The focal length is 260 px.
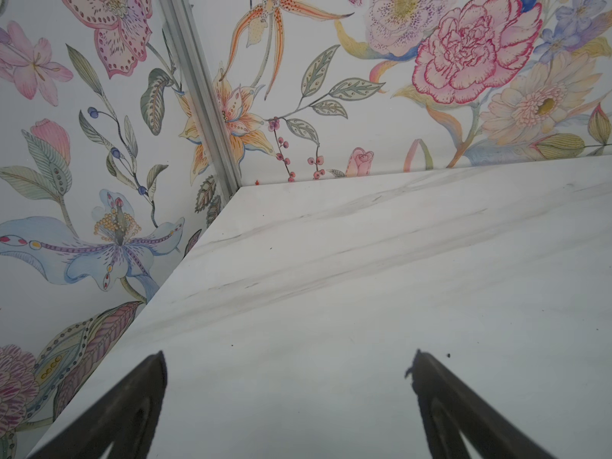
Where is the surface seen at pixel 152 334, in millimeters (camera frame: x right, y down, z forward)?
(-158, 100, 257)

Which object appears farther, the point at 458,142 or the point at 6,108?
the point at 458,142

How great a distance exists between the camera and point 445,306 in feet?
0.778

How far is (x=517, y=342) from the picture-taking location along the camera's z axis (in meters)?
0.205

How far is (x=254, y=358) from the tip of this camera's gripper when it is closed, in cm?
14.3

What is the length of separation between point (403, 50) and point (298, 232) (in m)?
0.312

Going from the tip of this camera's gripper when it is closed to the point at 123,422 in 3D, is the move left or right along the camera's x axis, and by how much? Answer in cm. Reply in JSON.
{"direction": "left", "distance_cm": 4.5}

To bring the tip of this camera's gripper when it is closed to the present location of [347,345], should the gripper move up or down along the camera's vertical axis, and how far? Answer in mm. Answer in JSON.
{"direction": "down", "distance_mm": 41}

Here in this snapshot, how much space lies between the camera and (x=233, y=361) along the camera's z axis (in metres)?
0.223

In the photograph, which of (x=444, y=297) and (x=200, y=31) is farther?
(x=200, y=31)

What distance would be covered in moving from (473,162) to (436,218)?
21.1 cm

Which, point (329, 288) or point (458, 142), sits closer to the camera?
point (329, 288)

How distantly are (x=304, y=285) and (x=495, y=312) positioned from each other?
0.168 meters

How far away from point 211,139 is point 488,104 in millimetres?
485

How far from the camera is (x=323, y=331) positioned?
0.234 meters

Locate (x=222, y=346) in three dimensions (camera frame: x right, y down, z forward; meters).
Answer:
(-0.078, 0.101, 0.235)

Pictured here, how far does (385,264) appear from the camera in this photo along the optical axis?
28.9 centimetres

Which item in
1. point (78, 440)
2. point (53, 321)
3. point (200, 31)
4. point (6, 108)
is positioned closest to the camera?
point (78, 440)

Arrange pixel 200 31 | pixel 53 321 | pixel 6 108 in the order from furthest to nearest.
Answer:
pixel 200 31 > pixel 53 321 > pixel 6 108

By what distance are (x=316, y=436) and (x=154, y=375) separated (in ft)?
0.431

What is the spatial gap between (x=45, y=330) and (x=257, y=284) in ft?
0.707

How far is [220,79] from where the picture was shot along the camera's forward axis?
1.535 feet

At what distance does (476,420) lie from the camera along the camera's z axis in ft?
0.226

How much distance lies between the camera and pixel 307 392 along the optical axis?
0.195 metres

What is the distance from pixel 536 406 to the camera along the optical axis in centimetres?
17.2

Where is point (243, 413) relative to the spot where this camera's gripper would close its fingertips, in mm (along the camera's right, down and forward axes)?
(-39, 77, 94)

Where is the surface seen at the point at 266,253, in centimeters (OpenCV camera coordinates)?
(-5.4, 2.8, 33.8)
